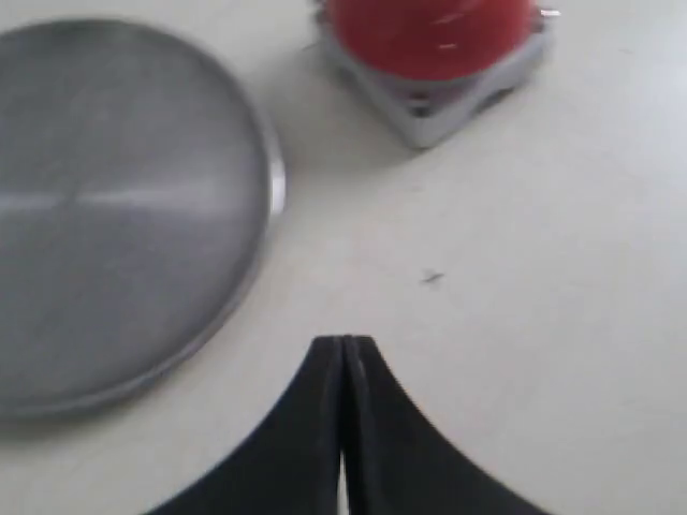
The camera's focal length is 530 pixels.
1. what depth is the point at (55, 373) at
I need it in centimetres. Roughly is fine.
21
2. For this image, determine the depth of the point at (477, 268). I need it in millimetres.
224
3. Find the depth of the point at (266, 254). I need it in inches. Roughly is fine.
9
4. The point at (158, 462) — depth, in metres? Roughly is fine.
0.20
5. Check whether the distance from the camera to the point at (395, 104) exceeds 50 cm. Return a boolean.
False
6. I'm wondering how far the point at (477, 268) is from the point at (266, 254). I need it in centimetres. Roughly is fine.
9
